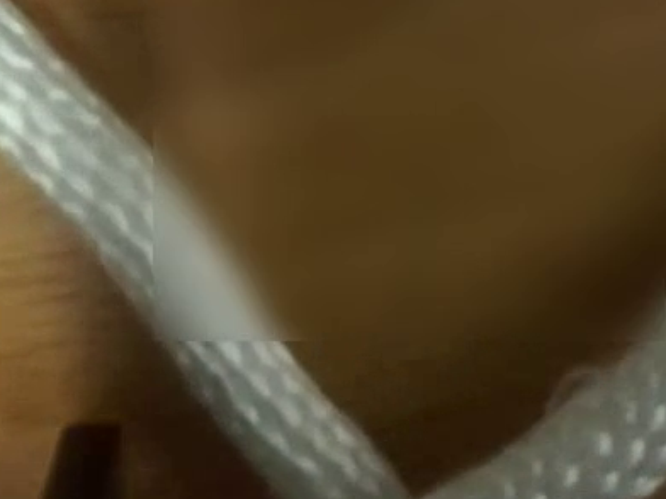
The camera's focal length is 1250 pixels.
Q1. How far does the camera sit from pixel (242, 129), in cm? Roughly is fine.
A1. approx. 15 centimeters

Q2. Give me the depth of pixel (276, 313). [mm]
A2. approx. 160 millimeters

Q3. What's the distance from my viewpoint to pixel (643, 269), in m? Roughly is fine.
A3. approx. 0.16 meters

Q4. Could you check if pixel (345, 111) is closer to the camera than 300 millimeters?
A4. yes

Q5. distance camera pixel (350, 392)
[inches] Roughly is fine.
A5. approx. 6 inches

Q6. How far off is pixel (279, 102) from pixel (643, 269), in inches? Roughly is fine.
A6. approx. 2 inches

